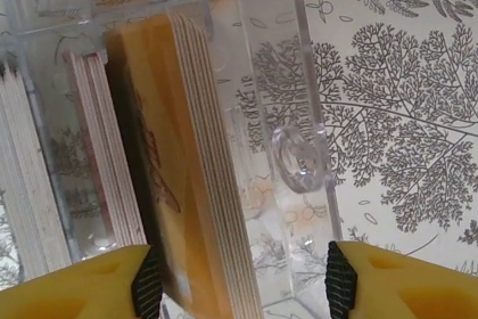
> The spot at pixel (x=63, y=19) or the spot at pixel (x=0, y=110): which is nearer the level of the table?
The spot at pixel (x=63, y=19).
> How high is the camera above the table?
19.4 cm.
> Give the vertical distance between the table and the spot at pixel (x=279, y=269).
0.0 cm.
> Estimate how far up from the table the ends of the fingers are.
10.7 cm.
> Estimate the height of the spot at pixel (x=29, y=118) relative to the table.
5.6 cm.
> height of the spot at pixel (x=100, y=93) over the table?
7.7 cm.
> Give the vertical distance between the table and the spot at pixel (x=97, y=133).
7.8 cm.
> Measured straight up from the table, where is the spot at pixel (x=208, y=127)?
9.7 cm.
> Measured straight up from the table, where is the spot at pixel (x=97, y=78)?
7.7 cm.
